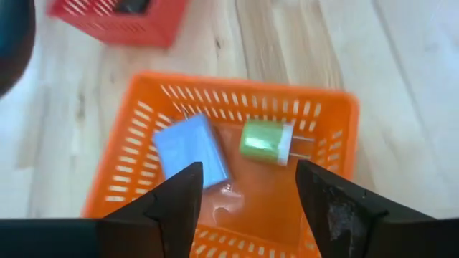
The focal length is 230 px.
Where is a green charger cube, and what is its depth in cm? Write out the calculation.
Pixel: (265, 140)
Edge pixels: (241, 138), (290, 145)
Span in pixels = sqrt((290 - 241)^2 + (145 - 138)^2) = 49 px
Actual span: about 3.4 cm
Depth = focal length * actual span / span in pixels = 230 * 3.4 / 49 = 16.0 cm
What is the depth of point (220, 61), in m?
0.226
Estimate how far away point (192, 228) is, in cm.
8.7
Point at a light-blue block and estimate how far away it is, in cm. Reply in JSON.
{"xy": [190, 150], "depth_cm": 17.2}
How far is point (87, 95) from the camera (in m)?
0.247
